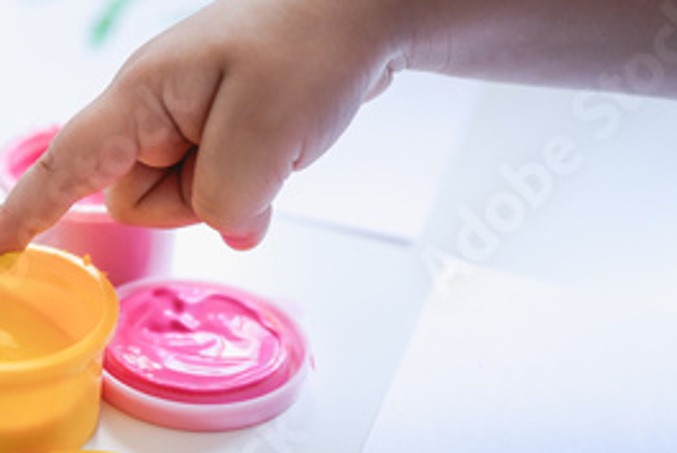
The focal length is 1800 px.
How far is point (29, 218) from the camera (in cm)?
37.3
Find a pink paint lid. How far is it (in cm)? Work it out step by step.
Position in the image: (203, 357)
Endpoints: (108, 346), (310, 367)
Size in pixels = sqrt((310 - 108)^2 + (367 - 346)^2) = 203 px
Real size: about 4.3 cm
Distance from the camera = focal length * real size / size in pixels = 1800 * 4.3 / 203 = 38.1 cm
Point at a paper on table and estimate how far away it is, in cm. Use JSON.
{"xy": [14, 31], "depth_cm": 53.8}
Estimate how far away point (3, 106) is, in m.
0.494
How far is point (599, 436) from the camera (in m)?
0.373
